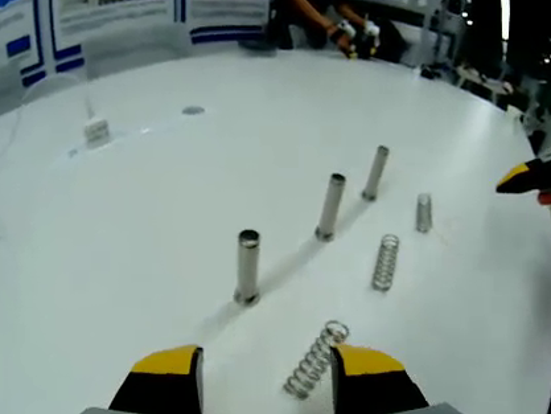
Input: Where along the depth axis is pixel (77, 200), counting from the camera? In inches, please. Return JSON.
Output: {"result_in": 9.5}
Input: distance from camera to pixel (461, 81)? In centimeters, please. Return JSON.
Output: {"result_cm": 411.0}
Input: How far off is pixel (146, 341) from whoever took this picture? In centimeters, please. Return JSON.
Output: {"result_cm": 14.4}
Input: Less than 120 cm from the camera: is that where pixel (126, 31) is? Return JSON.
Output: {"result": true}
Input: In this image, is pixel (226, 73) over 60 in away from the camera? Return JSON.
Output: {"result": false}
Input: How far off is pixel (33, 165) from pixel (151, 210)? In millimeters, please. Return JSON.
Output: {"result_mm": 248}
